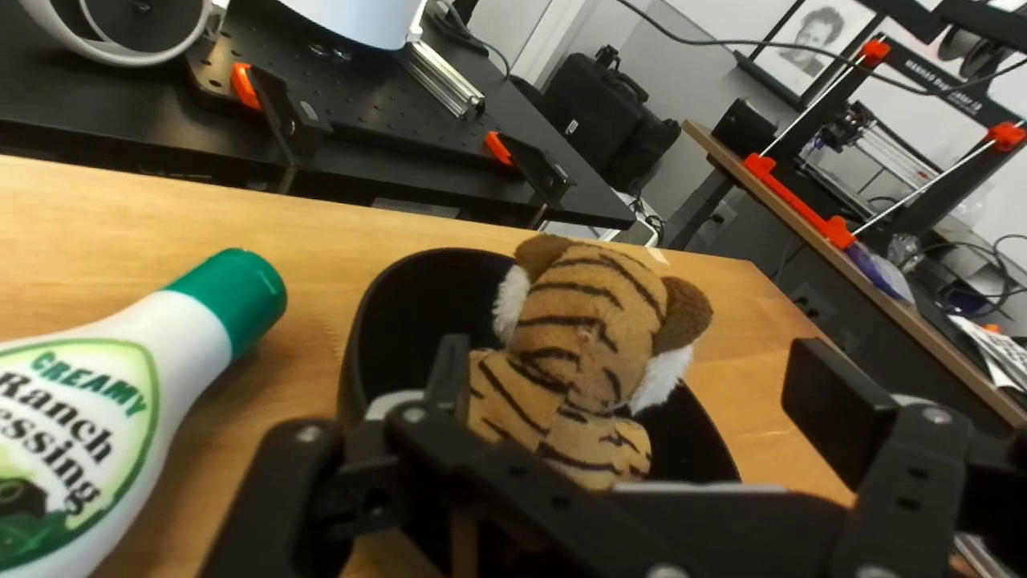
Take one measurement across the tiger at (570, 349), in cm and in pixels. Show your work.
True size ~ 6.6 cm
Edges: (493, 317), (672, 392)
Size in the image = sqrt((672 - 493)**2 + (392 - 317)**2) = 194 px
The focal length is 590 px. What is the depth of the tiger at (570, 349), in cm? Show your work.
Distance from the camera = focal length * true size / size in the image = 590 * 6.6 / 194 = 20.1 cm
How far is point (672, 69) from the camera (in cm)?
228.5
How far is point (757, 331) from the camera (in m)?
0.599
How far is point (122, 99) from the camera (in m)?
0.320
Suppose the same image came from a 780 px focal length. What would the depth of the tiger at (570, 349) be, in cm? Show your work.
Distance from the camera = focal length * true size / size in the image = 780 * 6.6 / 194 = 26.5 cm
